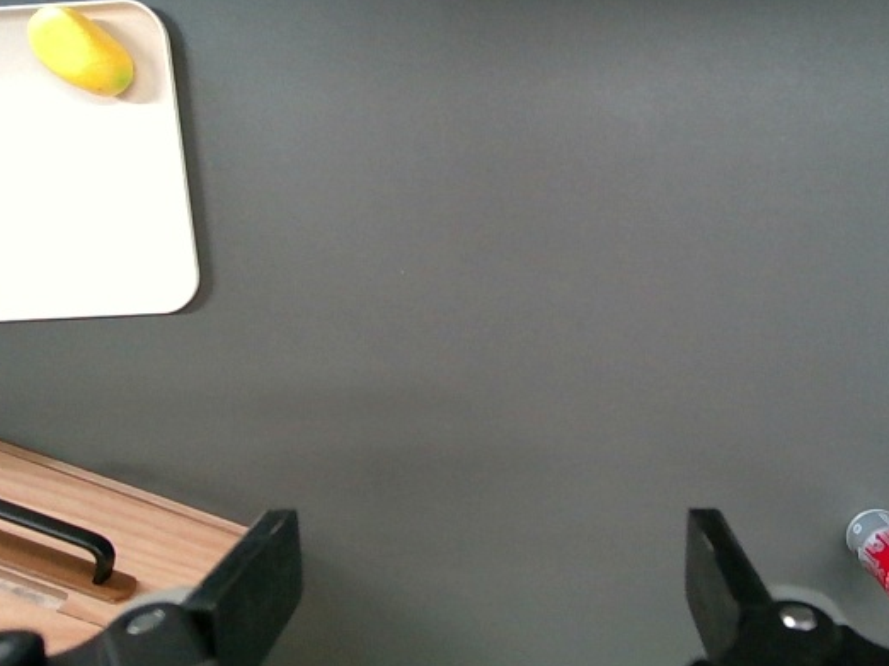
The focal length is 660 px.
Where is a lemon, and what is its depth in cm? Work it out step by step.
Position in the image: (67, 40)
Edge pixels: (60, 77), (99, 25)
Apparent size = √((99 - 60)² + (77 - 25)²) = 65 px
Physical size ≈ 5.2 cm
Depth = focal length × physical size / apparent size = 660 × 5.2 / 65 = 52.8 cm
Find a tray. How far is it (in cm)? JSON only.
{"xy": [82, 196], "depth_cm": 57.6}
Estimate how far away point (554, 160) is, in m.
0.564
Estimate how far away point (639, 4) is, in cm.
54.5
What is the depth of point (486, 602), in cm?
62.5
